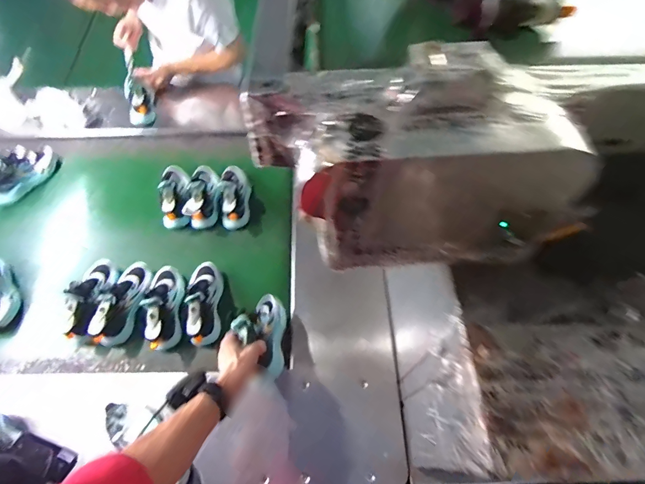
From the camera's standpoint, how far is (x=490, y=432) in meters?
0.399

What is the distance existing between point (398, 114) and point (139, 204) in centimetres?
114.3

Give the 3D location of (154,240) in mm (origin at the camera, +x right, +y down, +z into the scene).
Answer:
(-495, -6, 1065)

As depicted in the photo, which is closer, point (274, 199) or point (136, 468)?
point (136, 468)

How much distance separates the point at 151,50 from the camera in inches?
53.88

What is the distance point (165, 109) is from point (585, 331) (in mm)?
1397

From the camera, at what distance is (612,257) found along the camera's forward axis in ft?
1.616

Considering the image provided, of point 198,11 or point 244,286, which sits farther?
point 198,11

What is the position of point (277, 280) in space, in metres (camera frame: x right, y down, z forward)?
(-0.122, 0.104, 0.983)

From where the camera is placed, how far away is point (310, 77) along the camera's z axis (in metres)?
0.355

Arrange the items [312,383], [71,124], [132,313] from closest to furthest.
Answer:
[312,383], [132,313], [71,124]

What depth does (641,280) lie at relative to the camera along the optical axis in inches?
19.62

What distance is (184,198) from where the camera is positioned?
999 millimetres

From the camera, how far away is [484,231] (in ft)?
1.357

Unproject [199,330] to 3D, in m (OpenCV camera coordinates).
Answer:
(-0.280, 0.202, 0.823)

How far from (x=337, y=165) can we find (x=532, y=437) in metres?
0.366

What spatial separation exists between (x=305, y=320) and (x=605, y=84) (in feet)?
2.536

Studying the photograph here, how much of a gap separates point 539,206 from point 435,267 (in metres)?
0.145

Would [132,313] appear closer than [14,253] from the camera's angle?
Yes

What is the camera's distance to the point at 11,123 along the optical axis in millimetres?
1361

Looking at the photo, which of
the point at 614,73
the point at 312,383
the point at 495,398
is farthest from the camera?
the point at 312,383

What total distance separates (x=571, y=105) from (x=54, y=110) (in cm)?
150.0

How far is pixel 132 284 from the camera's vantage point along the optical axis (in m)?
0.907
